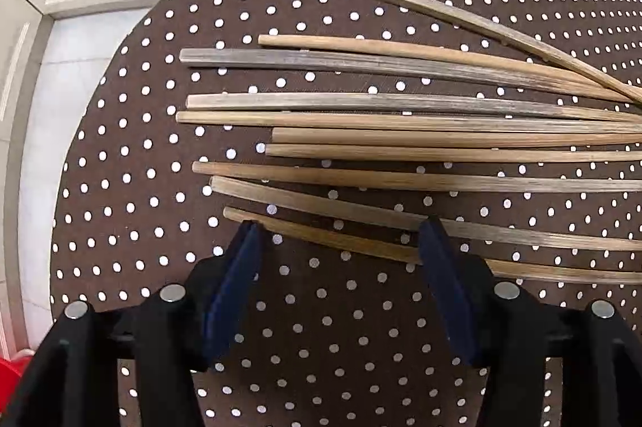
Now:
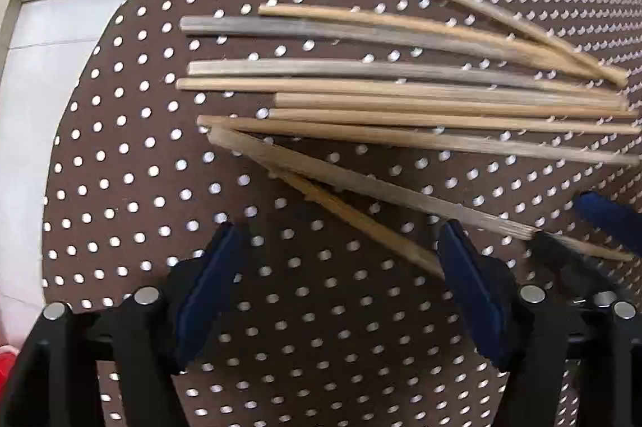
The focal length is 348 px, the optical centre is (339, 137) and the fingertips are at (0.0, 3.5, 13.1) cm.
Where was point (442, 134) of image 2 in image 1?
[451, 170]
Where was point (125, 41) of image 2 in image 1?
[130, 71]
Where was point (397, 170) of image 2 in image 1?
[400, 208]
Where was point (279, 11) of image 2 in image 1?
[280, 41]
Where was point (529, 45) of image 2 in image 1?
[548, 69]
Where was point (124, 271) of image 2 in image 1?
[125, 295]
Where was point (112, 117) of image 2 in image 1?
[116, 147]
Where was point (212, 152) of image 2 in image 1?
[210, 186]
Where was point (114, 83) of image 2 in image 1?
[118, 113]
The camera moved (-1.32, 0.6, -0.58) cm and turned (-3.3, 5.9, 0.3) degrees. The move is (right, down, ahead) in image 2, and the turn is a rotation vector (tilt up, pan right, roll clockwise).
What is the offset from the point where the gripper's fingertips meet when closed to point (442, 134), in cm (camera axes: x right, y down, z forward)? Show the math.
Match in image 1: (451, 170)
Lens distortion: small
With the camera's turn undone = (451, 170) rotated by (3.3, -5.9, -0.3) degrees = (412, 149)
Disparity in x = 412 - 442 = -30 px
Pixels from centre = 412 - 339 = 73 px
Depth = (focal length * move right - pixels from centre * move ahead) / disparity = (348 * (-1.32) - 73 * (-0.58)) / (-30) = (-459.36 - (-42.34)) / (-30) = -417.02 / (-30) = 13.9 cm
Right of the camera: about 4.3 cm
Down from the camera: about -0.1 cm
From the fingertips = (right, down, depth) - fingertips = (4.3, -0.1, 13.9) - (0.0, 3.5, 13.1) = (4.3, -3.6, 0.8) cm
Between the fingers? no
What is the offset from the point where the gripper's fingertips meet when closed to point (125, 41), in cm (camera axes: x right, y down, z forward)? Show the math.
Match in image 1: (130, 71)
Lens distortion: significant, but it mostly cancels in the depth
With the camera's turn undone = (130, 71) rotated by (3.3, -5.9, -0.3) degrees = (74, 46)
Disparity in x = 74 - 125 = -51 px
Pixels from centre = 74 - 339 = -265 px
Depth = (focal length * move right - pixels from centre * move ahead) / disparity = (348 * (-1.32) - (-265) * (-0.58)) / (-51) = (-459.36 - 153.7) / (-51) = -613.06 / (-51) = 12.0 cm
Right of the camera: about -8.8 cm
Down from the camera: about -4.0 cm
From the fingertips = (right, down, depth) - fingertips = (-8.8, -4.0, 12.0) - (0.0, 3.5, 13.1) = (-8.8, -7.5, -1.1) cm
Between the fingers? no
